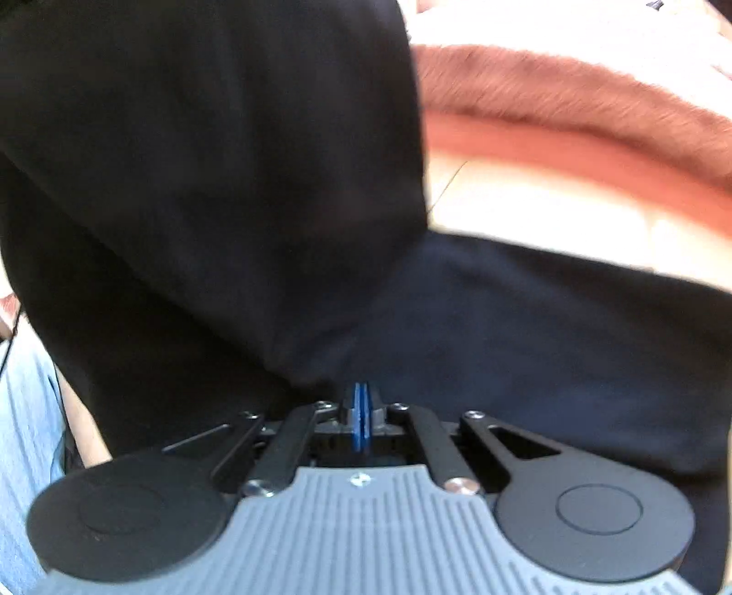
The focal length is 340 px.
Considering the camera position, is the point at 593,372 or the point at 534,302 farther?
the point at 534,302

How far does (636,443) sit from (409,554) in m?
0.142

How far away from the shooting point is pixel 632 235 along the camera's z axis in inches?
7.64

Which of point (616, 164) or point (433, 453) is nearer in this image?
point (433, 453)

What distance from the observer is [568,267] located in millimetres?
178

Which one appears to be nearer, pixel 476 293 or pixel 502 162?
pixel 476 293

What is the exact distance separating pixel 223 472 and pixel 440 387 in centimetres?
12.4

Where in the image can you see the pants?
[220,174]

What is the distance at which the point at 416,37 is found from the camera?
12.34 inches

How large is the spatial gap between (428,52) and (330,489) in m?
0.425

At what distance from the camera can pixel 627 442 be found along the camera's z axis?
113mm

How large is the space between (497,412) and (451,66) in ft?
1.181

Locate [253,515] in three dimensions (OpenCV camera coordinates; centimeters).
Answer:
(-1.8, 3.4, 4.6)

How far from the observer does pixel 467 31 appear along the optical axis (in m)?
0.286

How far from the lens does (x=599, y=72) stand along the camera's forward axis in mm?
221

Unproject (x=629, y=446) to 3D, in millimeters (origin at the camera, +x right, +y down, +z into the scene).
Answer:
(122, 64, 112)

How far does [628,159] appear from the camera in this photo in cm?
23.6

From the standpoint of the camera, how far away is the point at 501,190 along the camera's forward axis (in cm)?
25.5
